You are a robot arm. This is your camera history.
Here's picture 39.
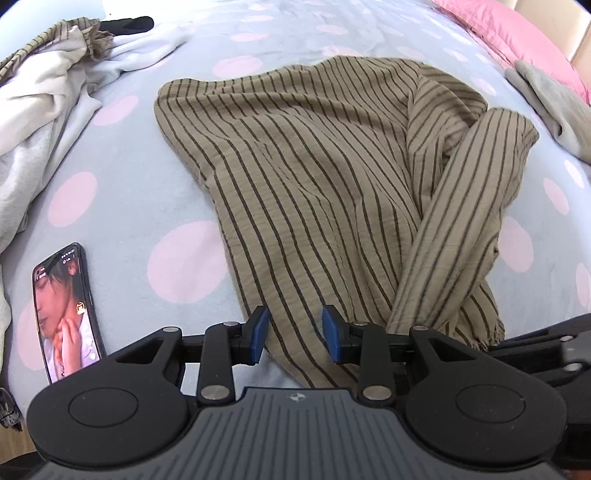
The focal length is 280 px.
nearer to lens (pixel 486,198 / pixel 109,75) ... Pixel 486,198.
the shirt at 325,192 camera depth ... 21.5 cm.
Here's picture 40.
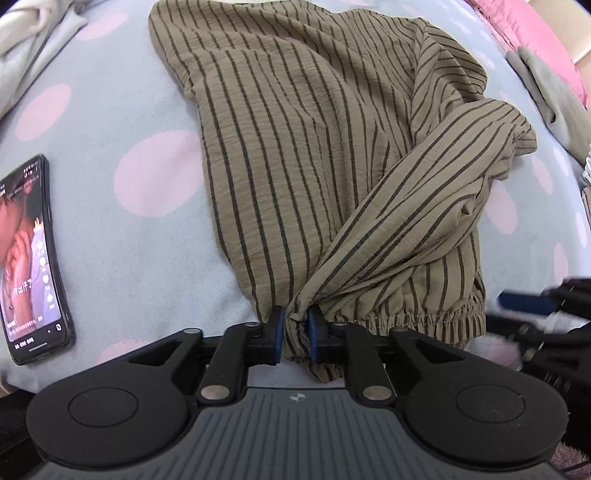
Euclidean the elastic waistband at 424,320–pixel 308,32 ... 26.1 cm.
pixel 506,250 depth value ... 23.3 cm.
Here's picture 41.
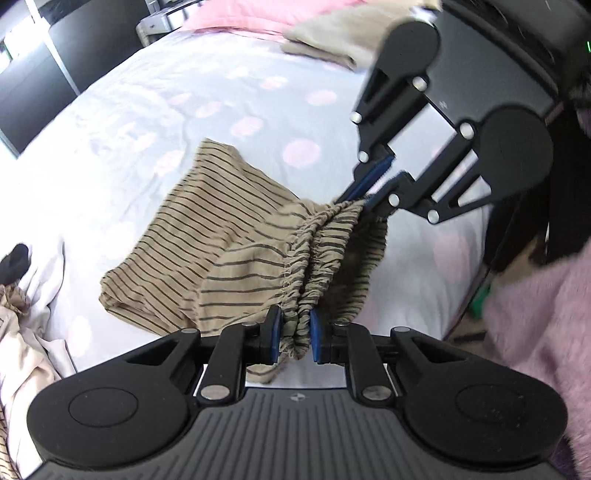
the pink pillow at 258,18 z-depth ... 77.8 cm.
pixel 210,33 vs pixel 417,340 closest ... Pixel 417,340.
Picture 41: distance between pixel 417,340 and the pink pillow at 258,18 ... 116.6 cm.
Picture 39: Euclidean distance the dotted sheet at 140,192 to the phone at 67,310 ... 13.1 cm.
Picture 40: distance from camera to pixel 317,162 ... 17.1 cm.
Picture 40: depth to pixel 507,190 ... 26.0 cm.
